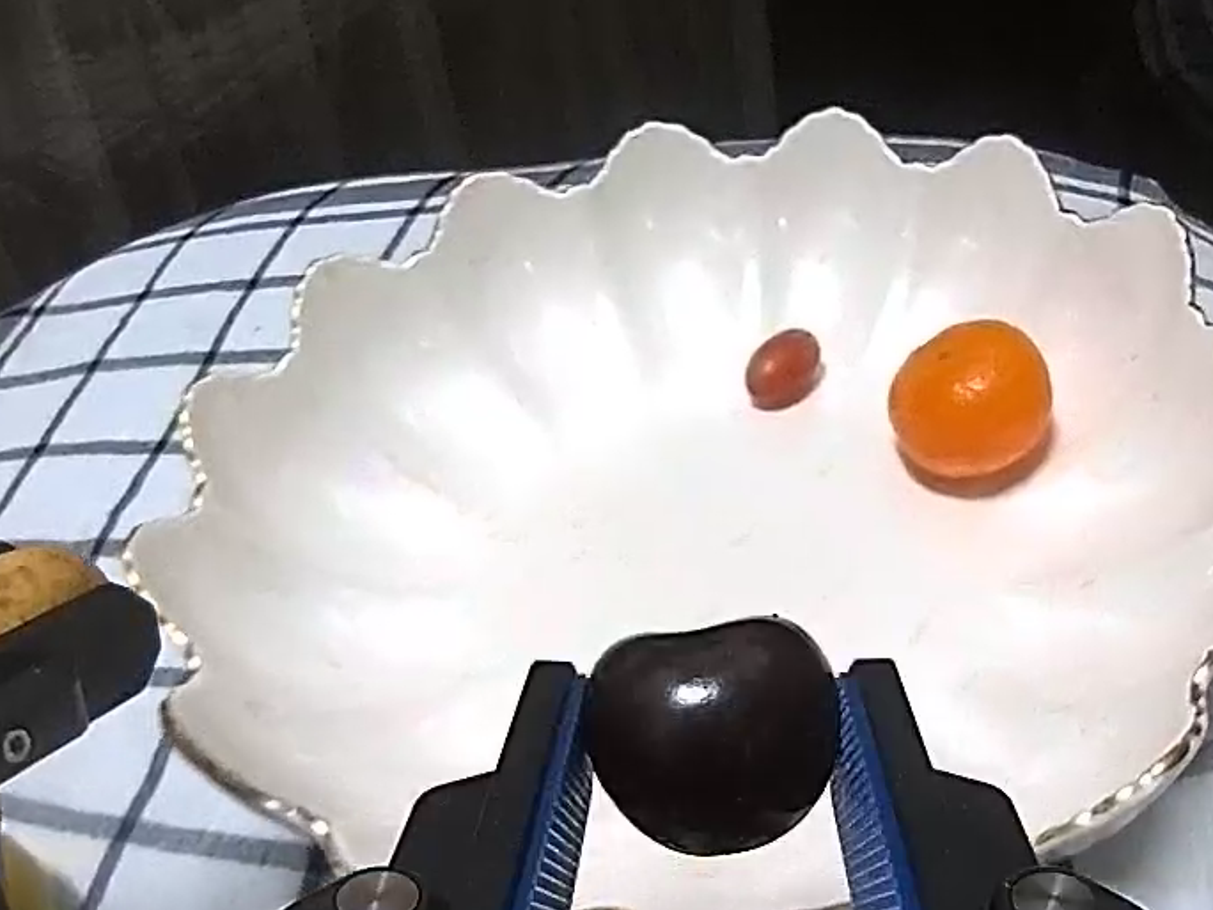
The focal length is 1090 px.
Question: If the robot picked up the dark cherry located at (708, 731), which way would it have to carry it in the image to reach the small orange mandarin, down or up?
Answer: up

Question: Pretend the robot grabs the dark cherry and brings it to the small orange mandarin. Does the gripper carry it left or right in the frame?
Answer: right

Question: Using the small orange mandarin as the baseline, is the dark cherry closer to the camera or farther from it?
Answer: closer

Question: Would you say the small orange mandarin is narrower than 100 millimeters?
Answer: yes

